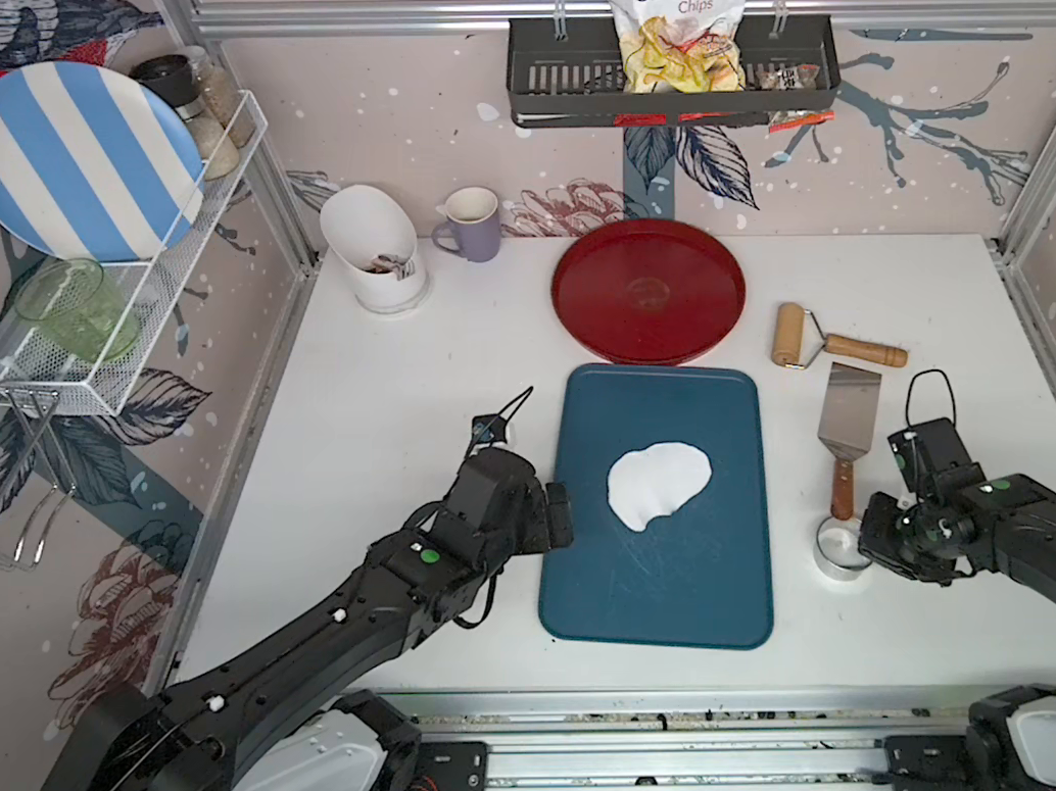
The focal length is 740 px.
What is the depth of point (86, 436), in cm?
79.6
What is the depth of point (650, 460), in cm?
97.9
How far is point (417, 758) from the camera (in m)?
0.677
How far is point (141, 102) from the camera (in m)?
0.783
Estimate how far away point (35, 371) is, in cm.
67.2
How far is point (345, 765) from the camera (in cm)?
59.8
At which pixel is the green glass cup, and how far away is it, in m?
(73, 300), 0.719 m
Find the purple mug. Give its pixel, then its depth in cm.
(471, 228), 116.4 cm
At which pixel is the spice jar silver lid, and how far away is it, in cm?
(220, 96), 86.9 cm
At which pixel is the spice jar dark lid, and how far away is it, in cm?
(177, 80), 80.2 cm
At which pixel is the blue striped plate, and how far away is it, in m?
(82, 162), 0.741 m
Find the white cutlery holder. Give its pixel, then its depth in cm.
(372, 229), 109.9 cm
